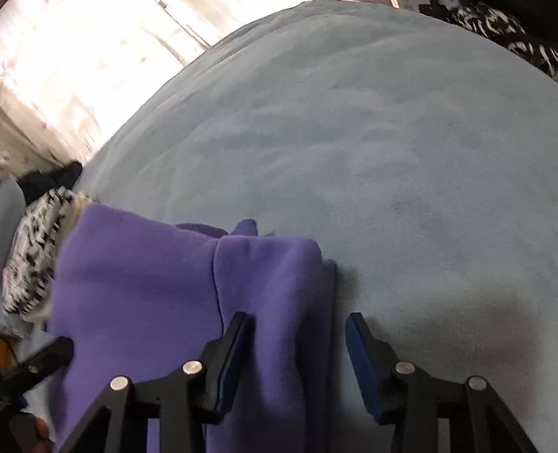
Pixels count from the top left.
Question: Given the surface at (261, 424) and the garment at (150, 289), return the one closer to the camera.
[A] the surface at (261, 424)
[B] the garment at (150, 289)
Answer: A

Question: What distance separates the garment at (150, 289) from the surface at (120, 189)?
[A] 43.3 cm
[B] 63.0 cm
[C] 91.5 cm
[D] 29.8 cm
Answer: A

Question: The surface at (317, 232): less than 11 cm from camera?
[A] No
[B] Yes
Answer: A

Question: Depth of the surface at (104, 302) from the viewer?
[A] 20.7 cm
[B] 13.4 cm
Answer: B

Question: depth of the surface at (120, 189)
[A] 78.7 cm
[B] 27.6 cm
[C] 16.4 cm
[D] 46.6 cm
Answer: D

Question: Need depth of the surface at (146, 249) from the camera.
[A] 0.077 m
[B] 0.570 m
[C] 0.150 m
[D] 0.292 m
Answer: C

